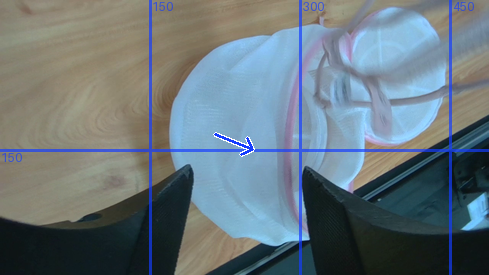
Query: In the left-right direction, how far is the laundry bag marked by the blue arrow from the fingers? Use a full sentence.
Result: Compared with the fingertips, the laundry bag marked by the blue arrow sits off to the side by 0.4 cm right.
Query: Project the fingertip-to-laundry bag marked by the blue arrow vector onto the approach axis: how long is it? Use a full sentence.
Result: The forward distance from the fingertips along the tool axis to the laundry bag marked by the blue arrow is 4.6 cm.
